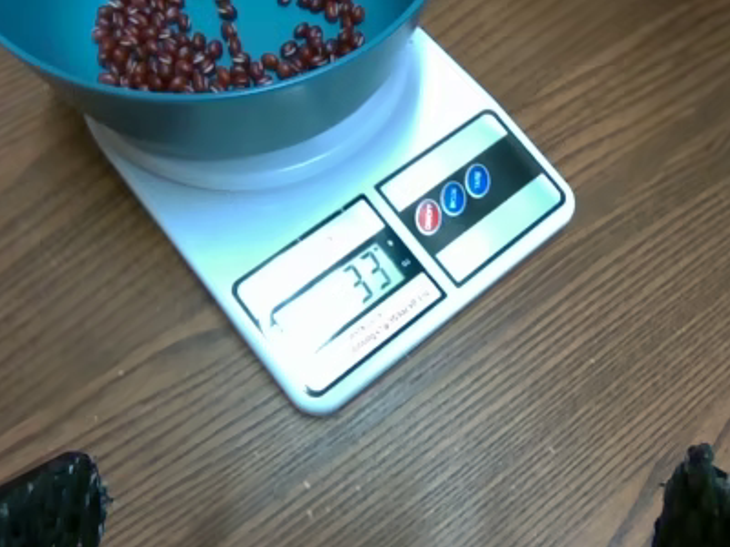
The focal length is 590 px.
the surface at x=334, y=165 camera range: 24.7 cm
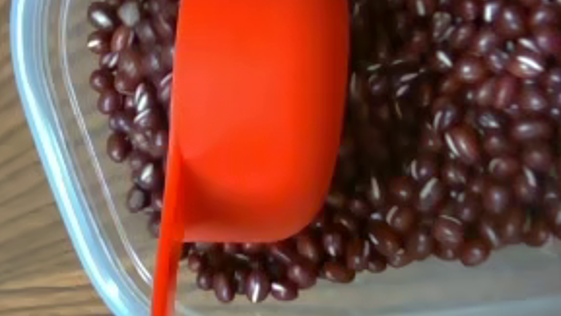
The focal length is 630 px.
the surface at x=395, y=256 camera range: 14.7 cm
